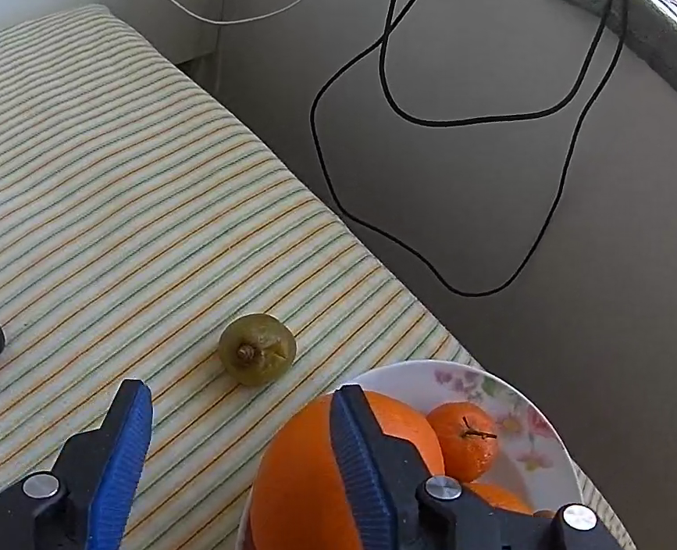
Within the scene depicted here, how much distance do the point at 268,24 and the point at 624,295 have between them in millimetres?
434

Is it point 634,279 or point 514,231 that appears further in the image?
point 514,231

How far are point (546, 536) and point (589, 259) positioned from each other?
0.36m

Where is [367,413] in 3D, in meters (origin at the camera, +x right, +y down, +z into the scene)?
(0.007, 0.032, 0.108)

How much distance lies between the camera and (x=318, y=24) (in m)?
0.42

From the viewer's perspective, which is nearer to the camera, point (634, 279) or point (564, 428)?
point (634, 279)

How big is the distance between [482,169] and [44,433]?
1.243ft

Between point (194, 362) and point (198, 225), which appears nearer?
point (194, 362)

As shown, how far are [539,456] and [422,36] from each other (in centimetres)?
32.3

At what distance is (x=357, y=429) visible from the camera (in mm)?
102

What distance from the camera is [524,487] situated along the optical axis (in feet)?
0.71

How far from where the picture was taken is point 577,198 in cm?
36.0

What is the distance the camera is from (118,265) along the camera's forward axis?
221 millimetres

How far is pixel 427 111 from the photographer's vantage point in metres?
0.41

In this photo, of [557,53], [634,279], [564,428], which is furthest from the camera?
[564,428]

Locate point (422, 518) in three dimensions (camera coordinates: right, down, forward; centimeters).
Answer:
(1.7, 4.2, 7.7)

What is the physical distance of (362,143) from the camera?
472mm

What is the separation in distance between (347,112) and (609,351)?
1.132 ft

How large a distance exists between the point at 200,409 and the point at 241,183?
0.14m

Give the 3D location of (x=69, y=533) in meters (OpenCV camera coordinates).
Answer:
(-0.043, 0.045, 0.063)

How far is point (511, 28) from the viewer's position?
0.32m

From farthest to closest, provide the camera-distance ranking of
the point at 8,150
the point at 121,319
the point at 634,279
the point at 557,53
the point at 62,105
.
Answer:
1. the point at 634,279
2. the point at 557,53
3. the point at 62,105
4. the point at 8,150
5. the point at 121,319

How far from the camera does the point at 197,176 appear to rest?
10.49 inches
